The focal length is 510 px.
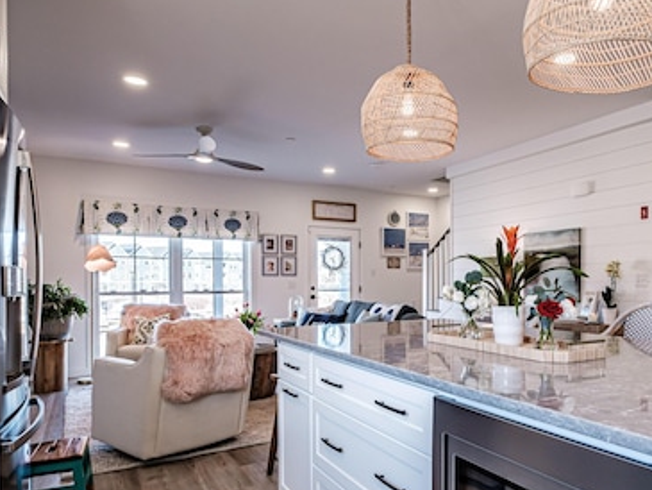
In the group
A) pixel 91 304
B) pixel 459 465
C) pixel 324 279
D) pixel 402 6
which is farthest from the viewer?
pixel 324 279

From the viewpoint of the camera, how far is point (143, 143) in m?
6.46

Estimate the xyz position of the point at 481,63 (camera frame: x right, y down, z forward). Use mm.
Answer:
(1165, -1330, 3783)

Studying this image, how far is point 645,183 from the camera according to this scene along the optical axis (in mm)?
4334

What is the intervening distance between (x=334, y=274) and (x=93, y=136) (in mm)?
4068

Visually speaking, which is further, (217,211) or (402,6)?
(217,211)

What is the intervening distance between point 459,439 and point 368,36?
292 centimetres

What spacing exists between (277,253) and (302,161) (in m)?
1.78

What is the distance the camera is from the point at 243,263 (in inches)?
320

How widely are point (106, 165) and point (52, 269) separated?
150 centimetres

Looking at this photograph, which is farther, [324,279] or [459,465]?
[324,279]

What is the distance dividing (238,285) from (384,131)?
19.6 feet

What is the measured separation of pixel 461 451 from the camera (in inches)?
48.4

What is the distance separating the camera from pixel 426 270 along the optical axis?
831 cm

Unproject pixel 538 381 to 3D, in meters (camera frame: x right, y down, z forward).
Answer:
(0.55, 0.35, 1.24)

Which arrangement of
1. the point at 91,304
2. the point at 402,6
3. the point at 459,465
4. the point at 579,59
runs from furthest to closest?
1. the point at 91,304
2. the point at 402,6
3. the point at 579,59
4. the point at 459,465

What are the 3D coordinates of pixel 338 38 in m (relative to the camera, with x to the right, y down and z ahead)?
(0.12, -1.35, 3.56)

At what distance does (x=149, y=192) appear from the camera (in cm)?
763

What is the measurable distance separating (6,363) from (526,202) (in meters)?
5.19

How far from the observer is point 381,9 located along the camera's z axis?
3.17 meters

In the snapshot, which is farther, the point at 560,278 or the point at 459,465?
the point at 560,278

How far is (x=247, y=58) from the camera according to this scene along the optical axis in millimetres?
3960

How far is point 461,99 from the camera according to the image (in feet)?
14.8
